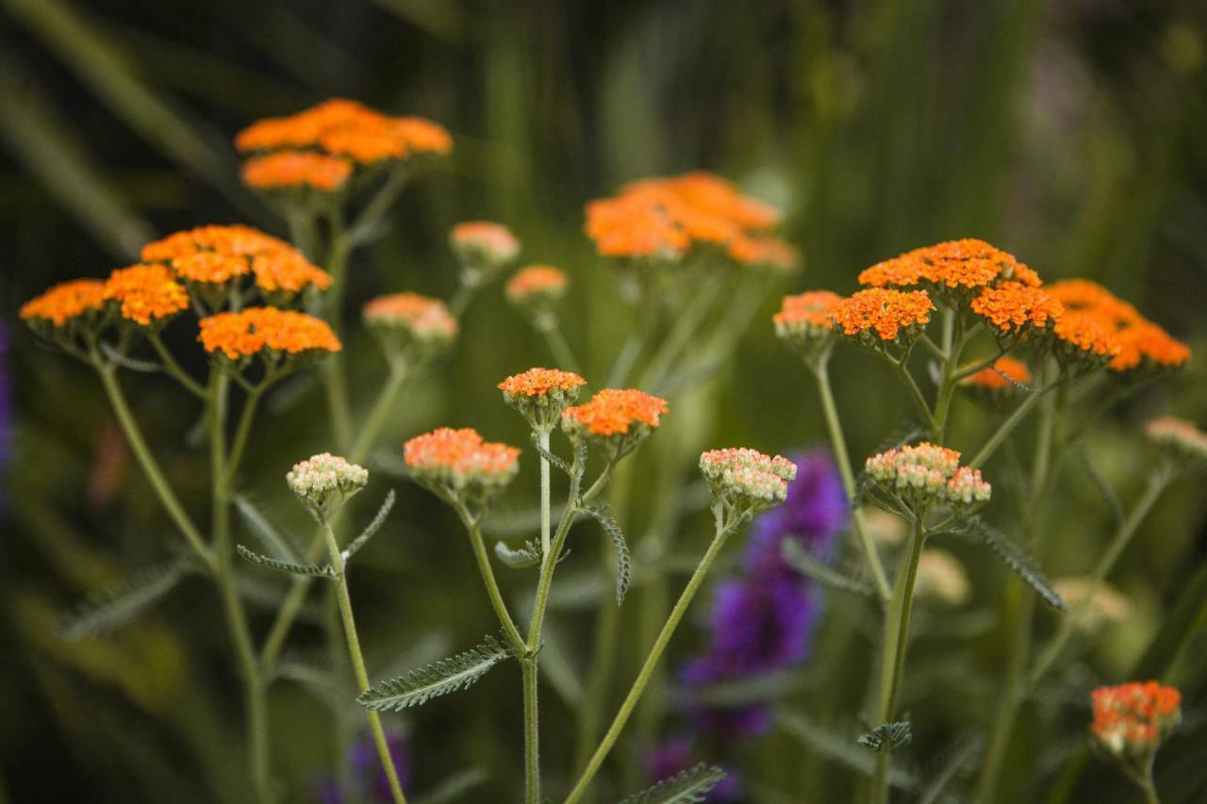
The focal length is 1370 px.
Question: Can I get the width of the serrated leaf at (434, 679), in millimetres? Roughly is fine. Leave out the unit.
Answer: 6

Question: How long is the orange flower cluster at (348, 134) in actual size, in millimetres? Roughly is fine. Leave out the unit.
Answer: 60

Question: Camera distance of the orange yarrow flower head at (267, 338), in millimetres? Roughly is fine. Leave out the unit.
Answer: 294

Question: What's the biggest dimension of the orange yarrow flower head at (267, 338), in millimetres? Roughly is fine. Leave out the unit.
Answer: 31

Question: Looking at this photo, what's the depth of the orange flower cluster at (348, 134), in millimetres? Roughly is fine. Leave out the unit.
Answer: 381

